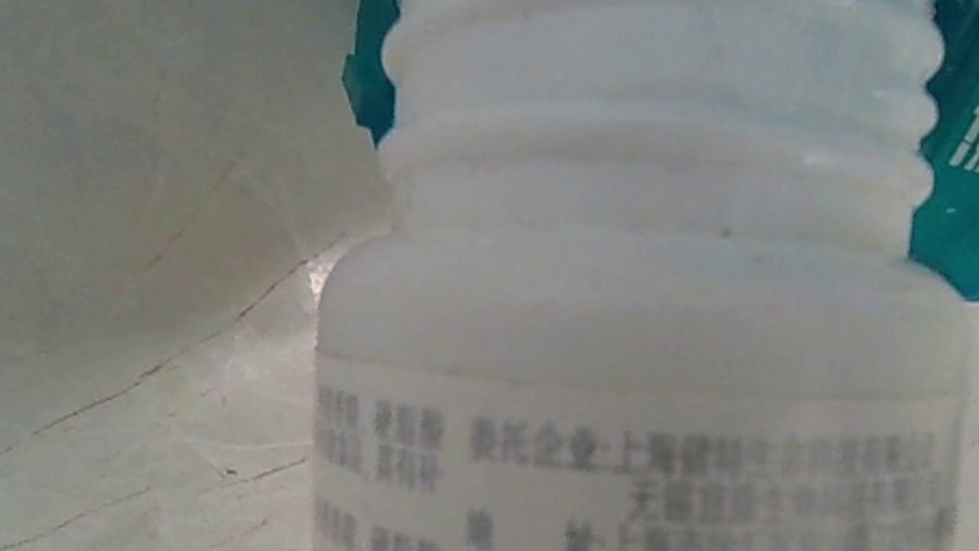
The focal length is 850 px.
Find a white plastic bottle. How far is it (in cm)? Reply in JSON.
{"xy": [637, 422], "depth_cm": 4.9}
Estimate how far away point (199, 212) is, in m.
0.091
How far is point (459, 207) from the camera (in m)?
0.055
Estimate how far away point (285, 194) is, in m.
0.093
